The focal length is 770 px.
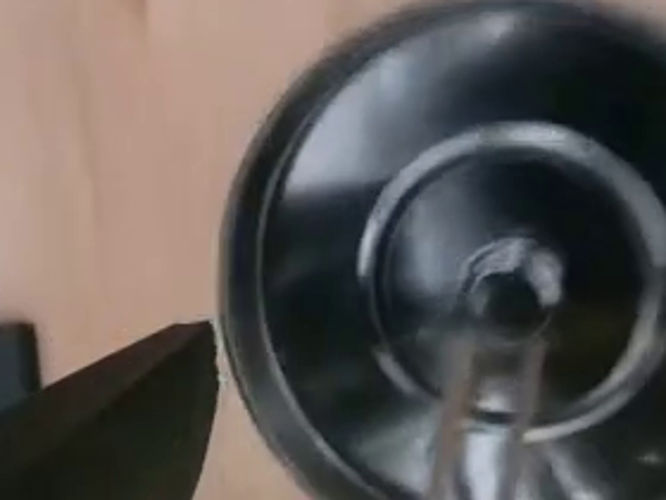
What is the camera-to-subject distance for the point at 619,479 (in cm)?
10.3

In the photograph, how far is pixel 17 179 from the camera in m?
0.221

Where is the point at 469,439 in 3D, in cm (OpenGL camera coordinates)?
(2.0, -2.7, -11.1)

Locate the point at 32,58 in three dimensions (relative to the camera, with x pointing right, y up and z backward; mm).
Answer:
(-79, 51, -213)

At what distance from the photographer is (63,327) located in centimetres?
22.4

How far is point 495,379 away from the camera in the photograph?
0.363 ft

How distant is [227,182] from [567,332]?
114 millimetres

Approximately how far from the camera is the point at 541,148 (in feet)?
0.342

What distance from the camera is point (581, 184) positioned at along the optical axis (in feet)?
0.343

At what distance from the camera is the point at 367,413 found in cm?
11.3

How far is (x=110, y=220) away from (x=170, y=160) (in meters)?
0.024

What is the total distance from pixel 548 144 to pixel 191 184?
0.120m

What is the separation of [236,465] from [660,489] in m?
0.135

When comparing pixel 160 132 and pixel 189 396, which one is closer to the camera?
pixel 189 396

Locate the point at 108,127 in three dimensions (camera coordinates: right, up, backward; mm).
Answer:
(-58, 32, -209)

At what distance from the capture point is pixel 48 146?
0.216 m

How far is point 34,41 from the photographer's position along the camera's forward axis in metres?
0.212

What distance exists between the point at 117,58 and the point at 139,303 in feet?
0.212

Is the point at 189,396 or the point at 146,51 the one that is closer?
the point at 189,396

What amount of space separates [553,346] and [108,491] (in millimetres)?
62
